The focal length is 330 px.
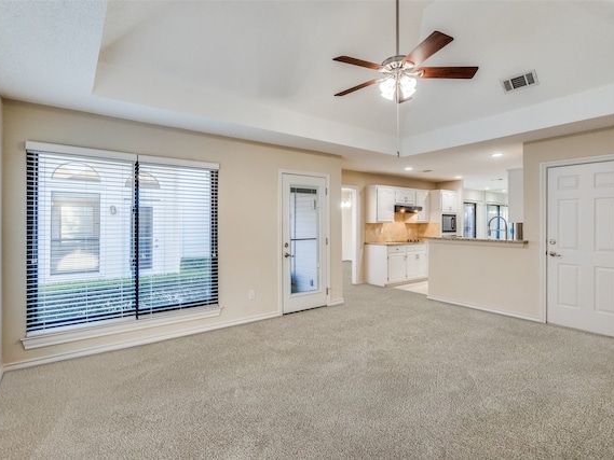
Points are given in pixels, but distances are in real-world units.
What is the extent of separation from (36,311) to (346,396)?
9.72 feet

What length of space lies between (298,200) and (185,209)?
165cm

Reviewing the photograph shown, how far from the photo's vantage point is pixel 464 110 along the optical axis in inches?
169

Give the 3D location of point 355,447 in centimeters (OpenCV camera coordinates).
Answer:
(29, 128, 194)

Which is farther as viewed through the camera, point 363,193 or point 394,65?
point 363,193

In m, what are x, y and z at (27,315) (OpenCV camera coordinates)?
(-2.59, 0.79, 3.13)

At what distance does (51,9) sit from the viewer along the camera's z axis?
183cm

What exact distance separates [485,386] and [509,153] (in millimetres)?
3973

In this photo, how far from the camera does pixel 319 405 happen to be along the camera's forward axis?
239 centimetres

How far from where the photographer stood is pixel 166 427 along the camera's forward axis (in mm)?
2169

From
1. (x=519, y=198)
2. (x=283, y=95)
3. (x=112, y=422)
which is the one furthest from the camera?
(x=519, y=198)

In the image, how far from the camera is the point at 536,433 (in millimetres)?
2037

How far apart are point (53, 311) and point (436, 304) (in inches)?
197

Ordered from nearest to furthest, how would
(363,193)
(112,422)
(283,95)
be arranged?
(112,422) < (283,95) < (363,193)

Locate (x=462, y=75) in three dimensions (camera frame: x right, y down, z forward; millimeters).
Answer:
(1206, -1195, 2544)

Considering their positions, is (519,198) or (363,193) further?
(363,193)

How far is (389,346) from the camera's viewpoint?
353cm

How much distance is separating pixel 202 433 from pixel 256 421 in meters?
0.34

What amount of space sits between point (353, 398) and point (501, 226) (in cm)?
1249

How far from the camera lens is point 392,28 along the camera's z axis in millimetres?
3258

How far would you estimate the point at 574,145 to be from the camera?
403 centimetres

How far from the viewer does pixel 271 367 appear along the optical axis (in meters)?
3.04

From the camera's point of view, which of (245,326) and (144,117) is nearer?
(144,117)
